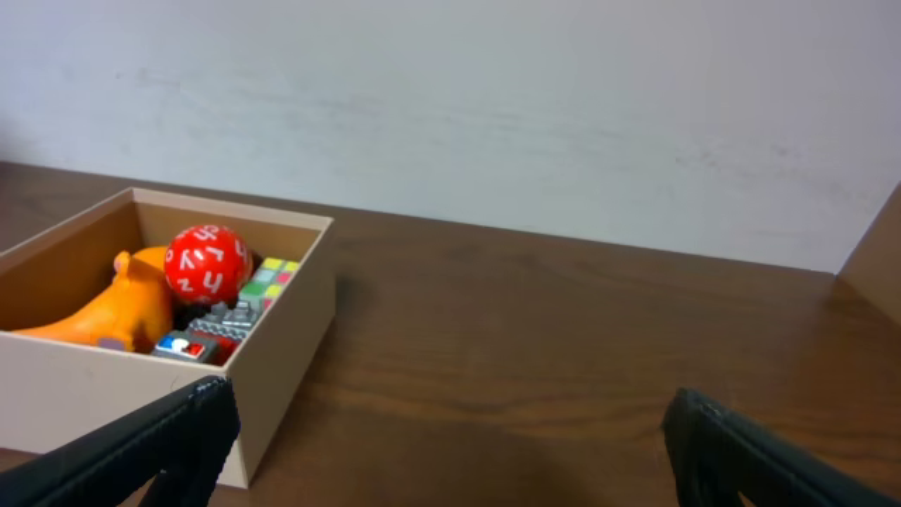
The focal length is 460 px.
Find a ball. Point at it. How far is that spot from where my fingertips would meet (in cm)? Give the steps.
Where the fingertips would meet: at (445, 419), depth: about 9.5 cm
Ball: at (207, 265), depth: about 33.9 cm
Forward = object depth - fingertip depth = 33.9 - 9.5 = 24.4 cm
Right of the fingertips: about -17.8 cm
Down from the fingertips: about -2.5 cm
Total distance = sqrt(forward^2 + right^2 + down^2) = sqrt(24.4^2 + (-17.8)^2 + (-2.5)^2) = 30.3 cm
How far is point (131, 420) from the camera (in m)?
0.077
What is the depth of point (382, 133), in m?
0.591
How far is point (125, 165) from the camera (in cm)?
63.5
